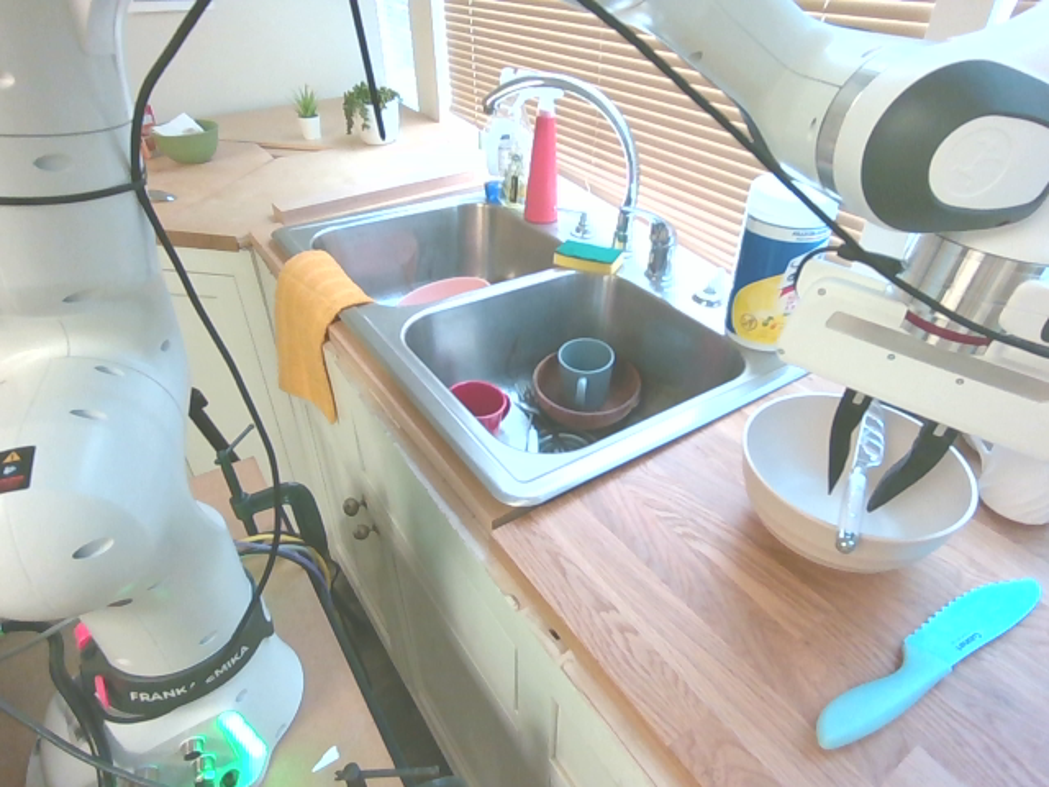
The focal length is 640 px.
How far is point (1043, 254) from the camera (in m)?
0.36
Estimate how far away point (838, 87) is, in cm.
35.6
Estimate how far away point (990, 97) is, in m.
0.30
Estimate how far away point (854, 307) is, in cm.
44.9
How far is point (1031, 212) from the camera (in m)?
0.34
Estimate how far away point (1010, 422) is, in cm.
42.0
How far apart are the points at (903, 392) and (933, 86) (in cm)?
21.7
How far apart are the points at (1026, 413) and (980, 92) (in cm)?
21.9
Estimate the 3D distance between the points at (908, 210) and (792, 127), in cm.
9.8
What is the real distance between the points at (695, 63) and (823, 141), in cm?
9.6
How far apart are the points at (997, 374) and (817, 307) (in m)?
0.12
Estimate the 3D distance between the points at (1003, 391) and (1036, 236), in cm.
10.5
